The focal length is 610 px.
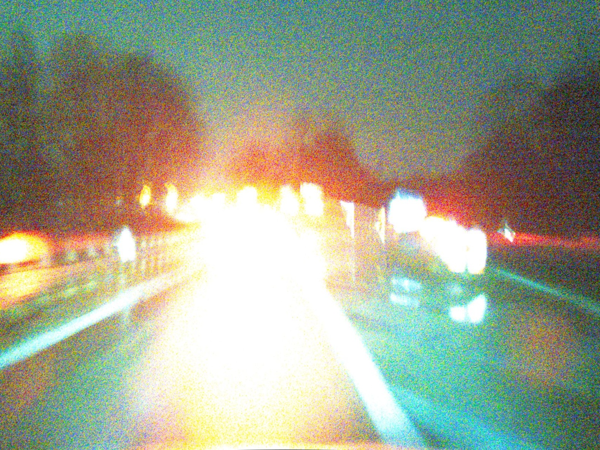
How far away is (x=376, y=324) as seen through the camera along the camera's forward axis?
30.6ft

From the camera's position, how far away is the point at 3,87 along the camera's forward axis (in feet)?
96.3

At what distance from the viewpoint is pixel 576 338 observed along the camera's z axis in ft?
27.8

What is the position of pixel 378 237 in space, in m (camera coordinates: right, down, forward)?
(4.32, 0.63, 33.22)

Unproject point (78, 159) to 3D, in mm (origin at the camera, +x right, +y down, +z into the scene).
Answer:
(-10417, -2950, 28267)

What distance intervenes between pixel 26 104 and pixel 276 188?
4346 centimetres

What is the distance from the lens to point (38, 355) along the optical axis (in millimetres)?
7173

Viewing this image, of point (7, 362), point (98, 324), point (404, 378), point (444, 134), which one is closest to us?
point (404, 378)

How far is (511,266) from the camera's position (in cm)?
1802

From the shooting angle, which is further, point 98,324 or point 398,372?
point 98,324

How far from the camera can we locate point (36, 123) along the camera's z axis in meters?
30.4

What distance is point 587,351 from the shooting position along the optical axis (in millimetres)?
7582

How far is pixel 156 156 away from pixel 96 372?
1052 inches

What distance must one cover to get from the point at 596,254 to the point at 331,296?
19.8m

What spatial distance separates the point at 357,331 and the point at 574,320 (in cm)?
381

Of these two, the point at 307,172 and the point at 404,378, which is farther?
the point at 307,172

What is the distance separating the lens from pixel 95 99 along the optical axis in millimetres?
29761

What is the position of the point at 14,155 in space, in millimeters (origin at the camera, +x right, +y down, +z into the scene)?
(-17661, -4103, 36985)

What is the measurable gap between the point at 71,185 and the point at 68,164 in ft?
11.0

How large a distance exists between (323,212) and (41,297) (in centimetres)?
5271

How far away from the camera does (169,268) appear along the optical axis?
20243 millimetres

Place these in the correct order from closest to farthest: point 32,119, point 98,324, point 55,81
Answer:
point 98,324, point 32,119, point 55,81

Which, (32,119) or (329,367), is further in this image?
(32,119)
